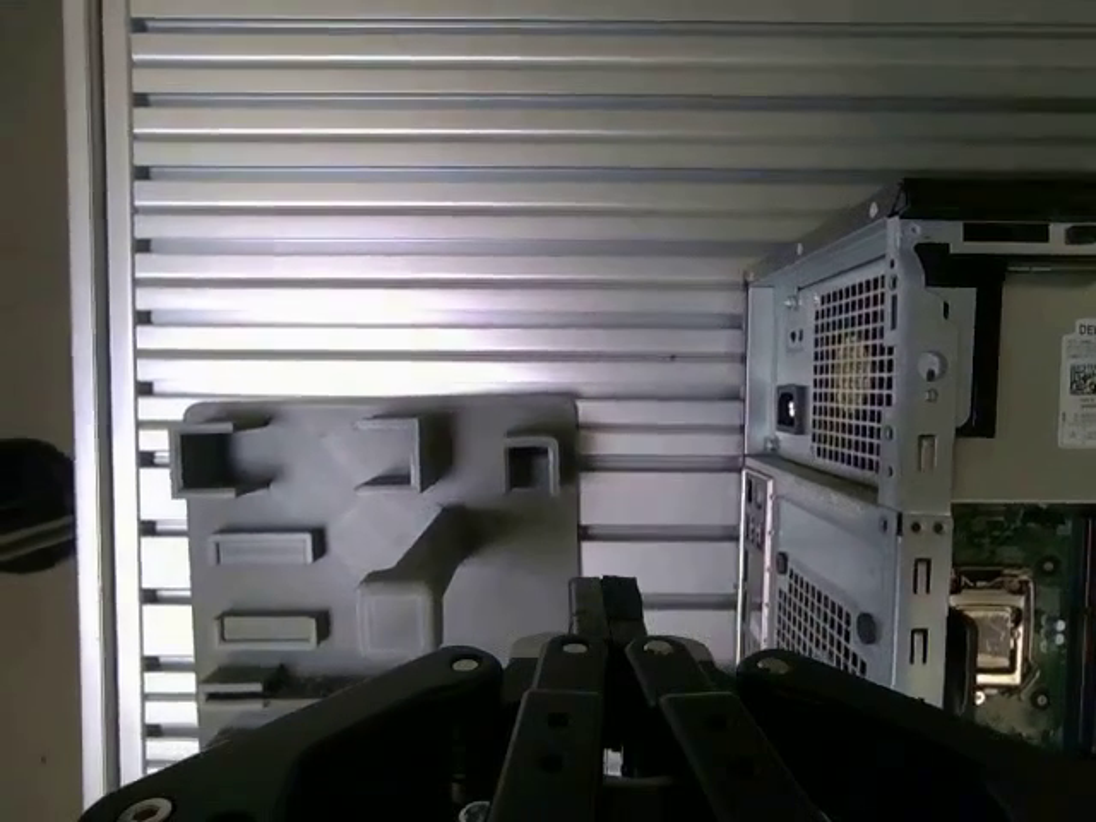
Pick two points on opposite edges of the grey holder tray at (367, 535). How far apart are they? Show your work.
Physical size ≈ 21.5 cm
Opposite edges: (193, 572), (578, 562)
Size in the image = sqrt((578 - 193)^2 + (572 - 562)^2) = 385 px
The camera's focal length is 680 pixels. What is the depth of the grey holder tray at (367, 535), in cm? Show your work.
Depth = focal length * physical size / size in the image = 680 * 21.5 / 385 = 38.0 cm
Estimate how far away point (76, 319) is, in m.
0.377
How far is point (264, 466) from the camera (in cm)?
37.2
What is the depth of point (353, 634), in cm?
37.5
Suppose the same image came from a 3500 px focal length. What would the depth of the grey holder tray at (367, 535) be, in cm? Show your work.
Depth = focal length * physical size / size in the image = 3500 * 21.5 / 385 = 195.5 cm
